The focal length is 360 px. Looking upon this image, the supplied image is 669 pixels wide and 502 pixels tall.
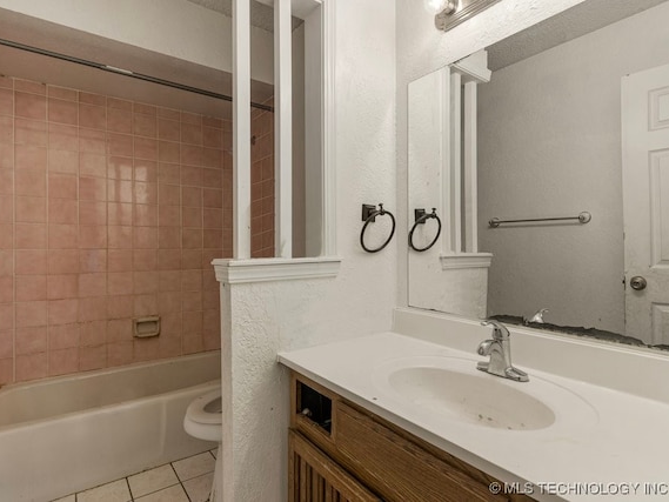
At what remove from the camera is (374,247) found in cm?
144

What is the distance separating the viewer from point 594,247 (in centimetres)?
100

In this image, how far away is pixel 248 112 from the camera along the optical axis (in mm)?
1192

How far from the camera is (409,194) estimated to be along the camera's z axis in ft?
4.75

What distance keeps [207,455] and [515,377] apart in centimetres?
178

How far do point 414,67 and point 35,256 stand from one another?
7.61 feet

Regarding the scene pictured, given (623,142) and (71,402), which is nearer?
(623,142)

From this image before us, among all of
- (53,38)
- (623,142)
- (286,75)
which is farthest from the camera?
(53,38)

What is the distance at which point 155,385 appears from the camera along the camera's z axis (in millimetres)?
2369

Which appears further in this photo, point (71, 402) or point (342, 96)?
point (71, 402)

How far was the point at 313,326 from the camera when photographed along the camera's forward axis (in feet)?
4.18

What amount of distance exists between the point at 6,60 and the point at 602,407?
9.13 feet

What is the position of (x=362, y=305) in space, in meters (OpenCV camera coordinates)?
(0.11, 0.21, 1.41)

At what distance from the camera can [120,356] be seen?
92.3 inches

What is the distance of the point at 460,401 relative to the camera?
106 centimetres

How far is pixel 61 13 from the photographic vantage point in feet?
4.84

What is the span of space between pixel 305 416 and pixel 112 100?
7.63 feet

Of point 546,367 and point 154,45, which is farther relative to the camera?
point 154,45

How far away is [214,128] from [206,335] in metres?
1.54

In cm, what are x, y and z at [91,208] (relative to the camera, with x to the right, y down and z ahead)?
(-154, -27, 225)

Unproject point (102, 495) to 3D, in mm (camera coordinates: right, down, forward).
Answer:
(-1102, 1162, 1686)

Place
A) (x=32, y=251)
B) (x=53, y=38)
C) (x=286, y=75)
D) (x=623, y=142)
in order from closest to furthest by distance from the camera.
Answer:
(x=623, y=142), (x=286, y=75), (x=53, y=38), (x=32, y=251)

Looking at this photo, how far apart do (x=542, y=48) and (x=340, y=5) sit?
733 mm
